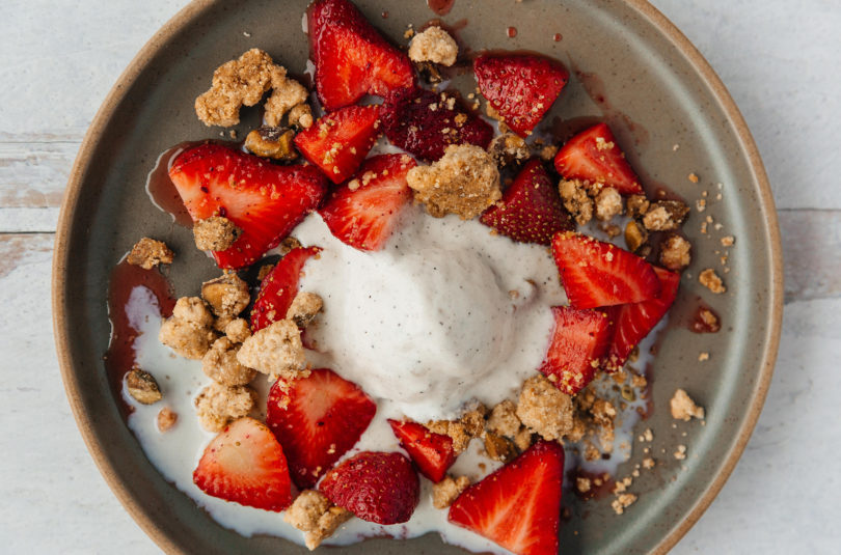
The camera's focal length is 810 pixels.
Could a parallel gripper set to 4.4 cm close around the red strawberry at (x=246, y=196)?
Yes
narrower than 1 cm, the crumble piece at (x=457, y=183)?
No
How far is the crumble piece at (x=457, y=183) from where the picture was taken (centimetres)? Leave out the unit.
20.5
